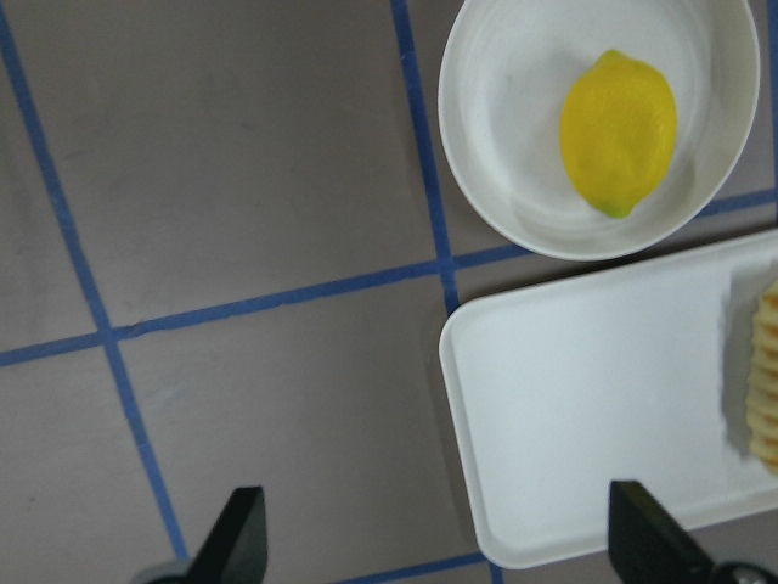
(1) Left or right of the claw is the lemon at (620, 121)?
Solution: right
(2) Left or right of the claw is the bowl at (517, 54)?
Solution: right
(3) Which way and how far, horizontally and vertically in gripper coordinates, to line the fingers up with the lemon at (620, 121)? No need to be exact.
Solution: right 12 cm and up 14 cm
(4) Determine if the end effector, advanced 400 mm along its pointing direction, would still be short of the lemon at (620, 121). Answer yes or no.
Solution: no
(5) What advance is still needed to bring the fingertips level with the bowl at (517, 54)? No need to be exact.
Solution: 19 cm
